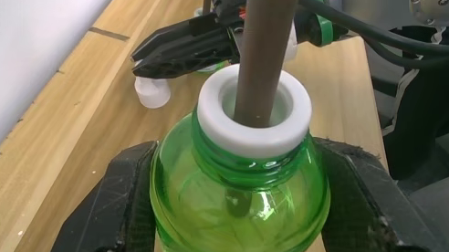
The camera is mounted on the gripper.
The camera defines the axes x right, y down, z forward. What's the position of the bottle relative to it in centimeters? (0.7, 1.3, 7.1)
